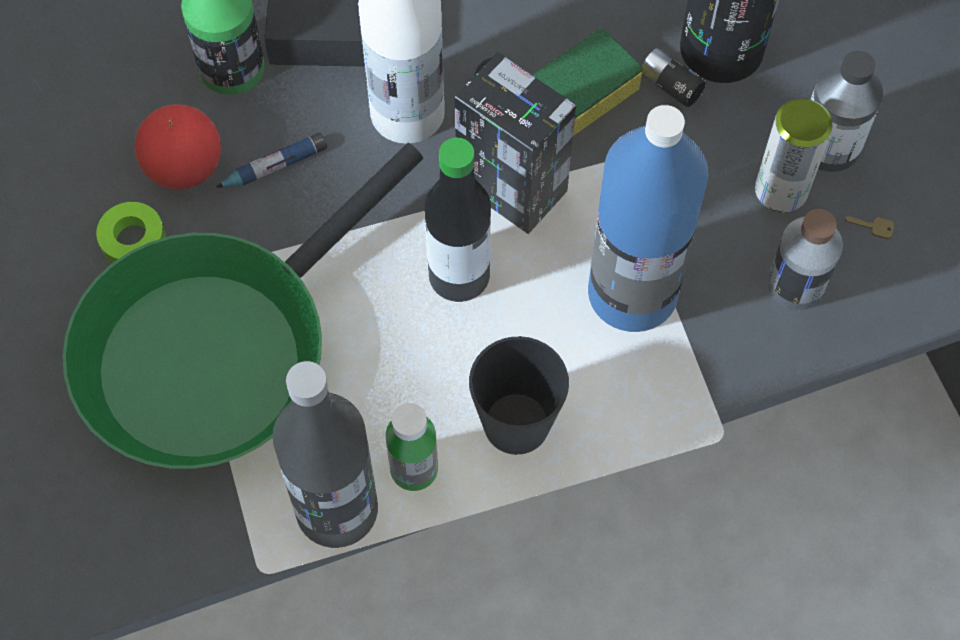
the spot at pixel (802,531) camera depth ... 7 feet
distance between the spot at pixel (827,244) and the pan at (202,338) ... 2 feet
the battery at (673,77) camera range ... 6 feet
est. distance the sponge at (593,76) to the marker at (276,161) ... 1 foot
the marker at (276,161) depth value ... 5 feet
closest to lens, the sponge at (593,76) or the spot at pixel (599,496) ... the sponge at (593,76)
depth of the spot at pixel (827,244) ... 5 feet
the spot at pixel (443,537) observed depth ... 7 feet
